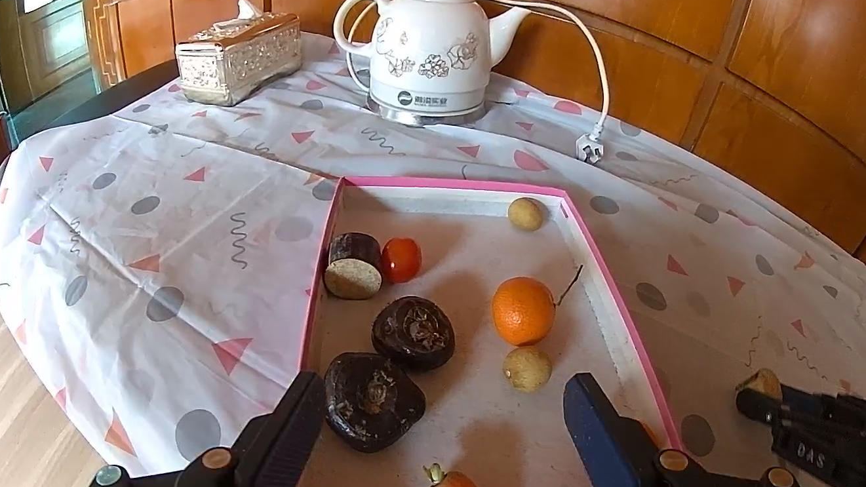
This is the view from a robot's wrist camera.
I need to know which of the small red tomato and the round orange is farther from the camera.
A: the round orange
B: the small red tomato
B
What's the range from the camera to the small yellowish-brown round fruit?
A: 9 centimeters
B: 20 centimeters
B
teleop here, will the small yellowish-brown round fruit fit between the pads at 6 centimeters open?
A: Yes
B: No
A
What is the true 3D distance from the small yellowish-brown round fruit at x=528, y=368 to the shallow pink-rimmed cardboard tray at x=623, y=318?
A: 8 centimeters
B: 31 centimeters
C: 15 centimeters
A
